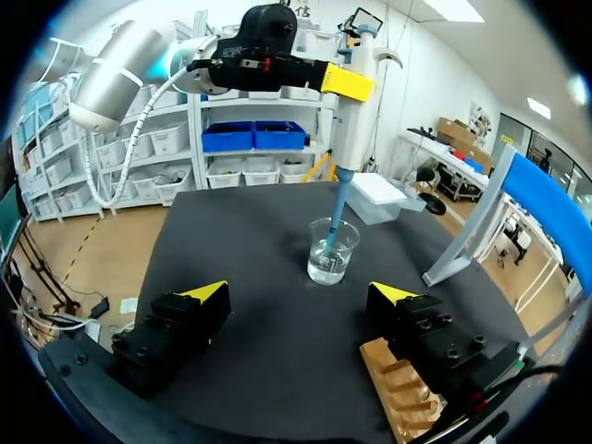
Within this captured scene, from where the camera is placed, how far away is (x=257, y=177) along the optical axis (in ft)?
5.290

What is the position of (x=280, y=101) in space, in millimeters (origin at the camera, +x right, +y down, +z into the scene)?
(-148, -880, 1315)

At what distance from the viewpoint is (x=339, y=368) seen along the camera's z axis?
6.88 inches

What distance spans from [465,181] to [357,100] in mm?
3331

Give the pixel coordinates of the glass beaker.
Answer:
(332, 250)

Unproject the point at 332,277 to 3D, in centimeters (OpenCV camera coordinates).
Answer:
(4.7, 8.7, 26.7)

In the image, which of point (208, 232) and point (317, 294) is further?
point (208, 232)

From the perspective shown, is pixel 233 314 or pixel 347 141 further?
pixel 233 314

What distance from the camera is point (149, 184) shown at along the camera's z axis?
4.509 ft

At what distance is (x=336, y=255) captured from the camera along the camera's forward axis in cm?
24.1

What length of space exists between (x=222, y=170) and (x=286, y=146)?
0.697 metres

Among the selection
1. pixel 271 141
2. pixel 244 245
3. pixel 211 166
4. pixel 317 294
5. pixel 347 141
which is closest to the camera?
pixel 347 141

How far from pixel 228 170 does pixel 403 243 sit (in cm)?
176.5

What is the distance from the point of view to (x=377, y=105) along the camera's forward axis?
6.633ft

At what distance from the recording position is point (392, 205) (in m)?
0.405

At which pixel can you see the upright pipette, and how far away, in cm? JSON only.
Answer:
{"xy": [349, 130], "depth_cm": 16.0}

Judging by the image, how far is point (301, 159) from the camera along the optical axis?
6.959 feet

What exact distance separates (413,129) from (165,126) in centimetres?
279.7

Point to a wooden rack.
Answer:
[399, 384]

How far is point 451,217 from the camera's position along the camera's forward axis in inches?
79.63
